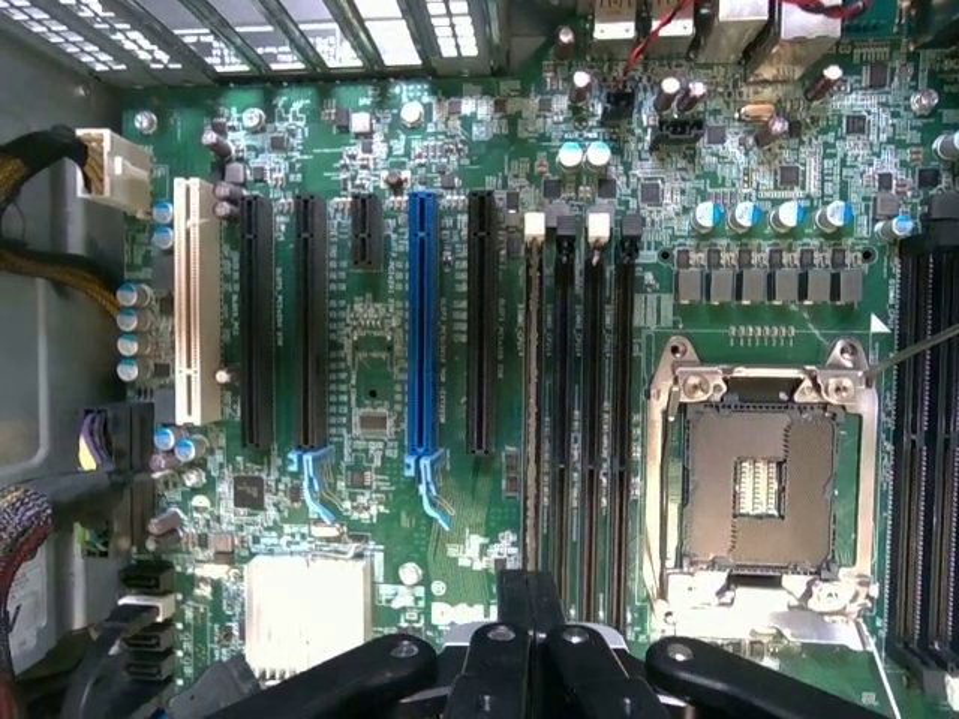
Could a parallel gripper set to 10 cm close around the CPU socket? Reply YES or NO. YES.
The CPU socket located at (755, 480) to the ram located at (534, 418), how far? Tell me briefly. It comes to 7.9 cm.
What's the distance from my viewpoint to the CPU socket? Tell me briefly. The CPU socket sits about 20.2 cm away.
